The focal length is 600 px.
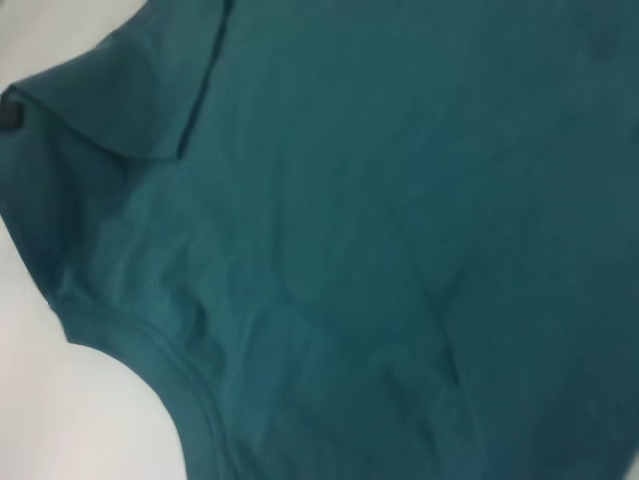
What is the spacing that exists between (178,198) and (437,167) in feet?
0.620

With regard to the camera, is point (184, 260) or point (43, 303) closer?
point (184, 260)

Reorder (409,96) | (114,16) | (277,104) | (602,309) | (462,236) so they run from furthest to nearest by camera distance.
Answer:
1. (114,16)
2. (277,104)
3. (409,96)
4. (462,236)
5. (602,309)

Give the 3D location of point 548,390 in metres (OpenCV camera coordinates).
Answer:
(0.086, 0.057, 0.234)

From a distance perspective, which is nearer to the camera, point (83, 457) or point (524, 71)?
point (524, 71)

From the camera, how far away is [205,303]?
356 mm

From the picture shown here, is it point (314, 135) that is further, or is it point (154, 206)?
point (154, 206)

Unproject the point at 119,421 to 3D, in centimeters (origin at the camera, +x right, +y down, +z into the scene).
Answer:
(-12.2, 10.5, 35.9)

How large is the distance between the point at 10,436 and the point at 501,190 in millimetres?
356

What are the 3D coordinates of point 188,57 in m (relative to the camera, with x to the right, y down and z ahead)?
(-0.107, -0.144, 0.473)

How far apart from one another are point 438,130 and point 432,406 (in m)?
0.141

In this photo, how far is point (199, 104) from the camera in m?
0.445

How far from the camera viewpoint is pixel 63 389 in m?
0.400

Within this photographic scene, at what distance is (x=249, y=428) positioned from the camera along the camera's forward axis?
0.303 meters

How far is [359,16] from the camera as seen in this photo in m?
0.386

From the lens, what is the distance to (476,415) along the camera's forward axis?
24.5 centimetres

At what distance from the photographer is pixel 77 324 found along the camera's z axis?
0.411 metres

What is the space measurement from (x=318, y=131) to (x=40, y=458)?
26.9 cm

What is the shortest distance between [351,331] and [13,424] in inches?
10.49

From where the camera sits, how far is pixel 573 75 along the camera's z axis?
0.934ft

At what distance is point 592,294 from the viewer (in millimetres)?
239

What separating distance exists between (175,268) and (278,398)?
12.5 cm

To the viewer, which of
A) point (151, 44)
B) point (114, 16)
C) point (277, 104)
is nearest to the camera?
point (277, 104)
